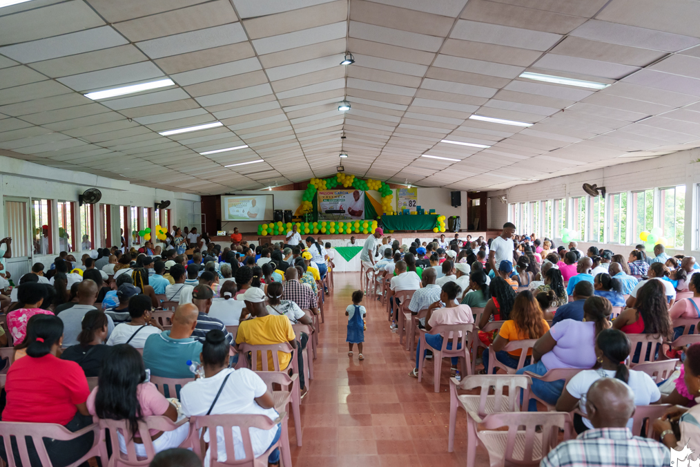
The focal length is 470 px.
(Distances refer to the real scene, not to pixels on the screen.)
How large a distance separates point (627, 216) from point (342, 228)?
945 cm

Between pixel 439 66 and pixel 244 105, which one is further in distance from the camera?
pixel 244 105

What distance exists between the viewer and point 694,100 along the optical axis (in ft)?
19.3

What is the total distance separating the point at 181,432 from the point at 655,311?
3571mm

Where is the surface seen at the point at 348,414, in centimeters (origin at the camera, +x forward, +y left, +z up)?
(413, 2, -159)

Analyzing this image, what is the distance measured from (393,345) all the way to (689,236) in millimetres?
7250

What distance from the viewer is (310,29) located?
5.24m

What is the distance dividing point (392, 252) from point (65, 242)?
7.76m

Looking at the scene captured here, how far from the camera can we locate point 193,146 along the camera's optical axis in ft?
32.2

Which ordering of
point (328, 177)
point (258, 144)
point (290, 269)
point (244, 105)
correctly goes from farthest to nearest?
point (328, 177), point (258, 144), point (244, 105), point (290, 269)

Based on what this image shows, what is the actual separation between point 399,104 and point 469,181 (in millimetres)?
10819

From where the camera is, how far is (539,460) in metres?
2.46

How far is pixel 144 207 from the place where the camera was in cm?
1635

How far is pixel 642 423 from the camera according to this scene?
8.20ft

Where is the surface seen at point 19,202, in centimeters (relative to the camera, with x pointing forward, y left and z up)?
(959, 683, 65)

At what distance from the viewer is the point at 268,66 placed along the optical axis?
6.04 meters

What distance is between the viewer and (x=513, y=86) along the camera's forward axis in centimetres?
632

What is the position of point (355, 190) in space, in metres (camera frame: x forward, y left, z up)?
(21.67, -0.26, 1.98)

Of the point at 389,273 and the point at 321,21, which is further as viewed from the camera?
the point at 389,273

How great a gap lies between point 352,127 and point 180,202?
11669mm

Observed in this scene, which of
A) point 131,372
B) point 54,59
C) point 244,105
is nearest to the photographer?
point 131,372

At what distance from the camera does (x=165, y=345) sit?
9.86ft

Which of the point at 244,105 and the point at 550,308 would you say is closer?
the point at 550,308
